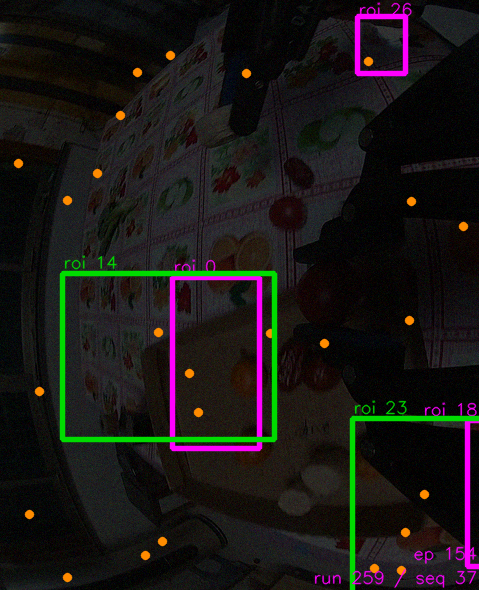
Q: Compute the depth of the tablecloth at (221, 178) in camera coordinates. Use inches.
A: It's roughly 11.1 in from the lens.
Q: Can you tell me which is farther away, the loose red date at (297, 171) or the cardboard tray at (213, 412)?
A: That would be the cardboard tray.
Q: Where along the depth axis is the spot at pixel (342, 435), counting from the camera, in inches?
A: Maybe 6.6 in.
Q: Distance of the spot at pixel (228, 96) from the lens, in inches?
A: The depth is 5.6 in.
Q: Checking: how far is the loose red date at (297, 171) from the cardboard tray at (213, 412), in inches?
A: Best guess: 10.3 in.
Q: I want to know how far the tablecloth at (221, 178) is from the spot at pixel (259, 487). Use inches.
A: Approximately 14.0 in.
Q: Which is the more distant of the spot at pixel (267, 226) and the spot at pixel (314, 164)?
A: It would be the spot at pixel (267, 226).
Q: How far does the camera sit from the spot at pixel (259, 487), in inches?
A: Close to 8.4 in.
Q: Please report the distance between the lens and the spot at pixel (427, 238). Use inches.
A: 5.6 in or so.
